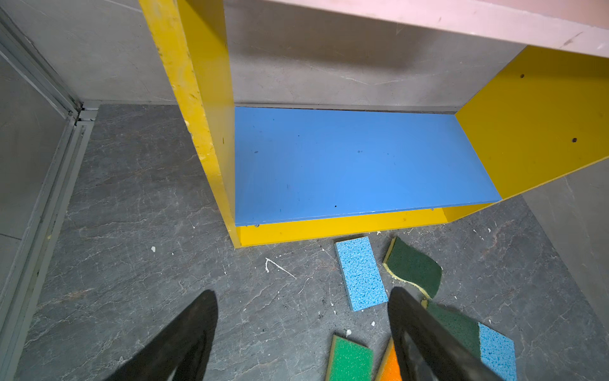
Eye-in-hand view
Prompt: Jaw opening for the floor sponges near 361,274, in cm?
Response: Around 7.4 centimetres

